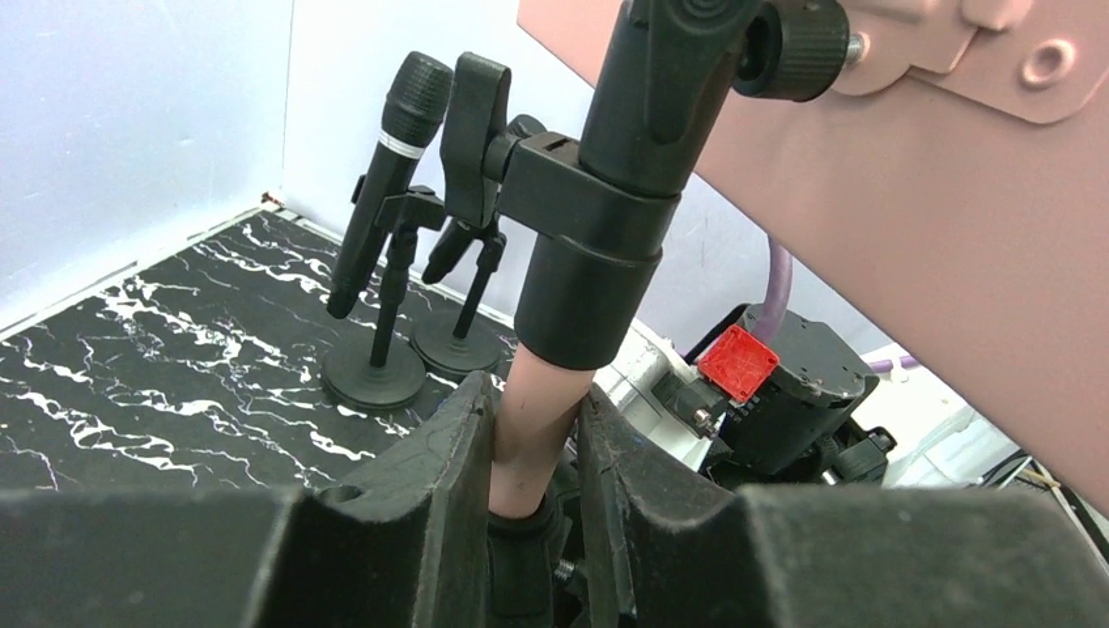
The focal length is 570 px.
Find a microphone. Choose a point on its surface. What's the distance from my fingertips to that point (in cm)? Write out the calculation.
Where the fingertips would meet: at (535, 387), depth ≈ 14.9 cm
Microphone: at (417, 97), depth ≈ 40.9 cm
Forward = object depth − fingertip depth = 40.9 − 14.9 = 26.0 cm
Right of the fingertips ≈ -8.9 cm
Down from the fingertips ≈ -17.9 cm
Straight-line distance = √(forward² + right² + down²) = √(26.0² + (-8.9)² + (-17.9)²) = 32.8 cm
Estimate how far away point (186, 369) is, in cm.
54.0
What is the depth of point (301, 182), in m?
0.823
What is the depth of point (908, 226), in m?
0.117
